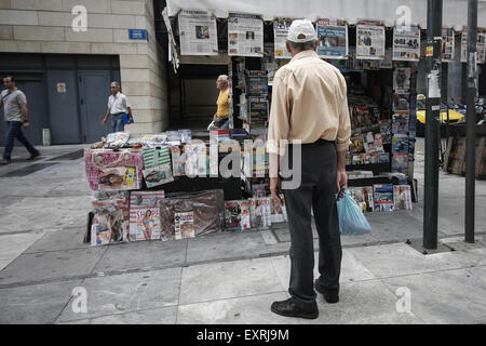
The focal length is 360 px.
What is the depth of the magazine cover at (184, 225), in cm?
430.5
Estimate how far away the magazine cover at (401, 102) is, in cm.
529.3
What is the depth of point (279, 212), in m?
4.707
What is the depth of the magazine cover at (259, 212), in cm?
459.8
